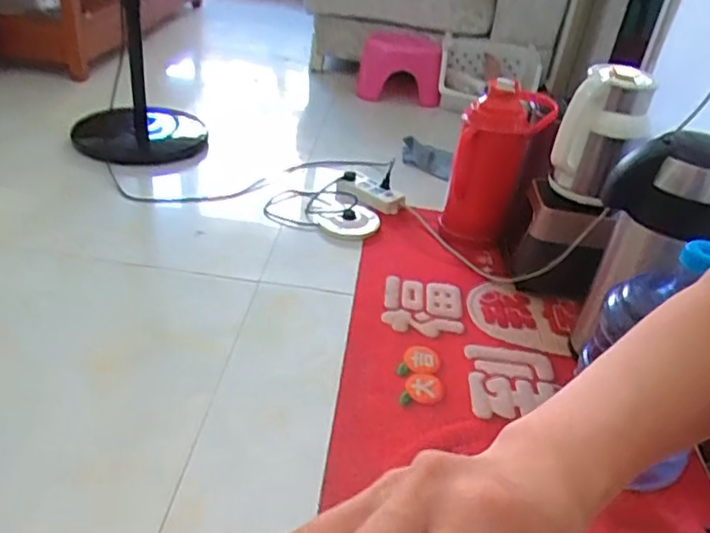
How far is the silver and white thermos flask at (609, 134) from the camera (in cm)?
113.3
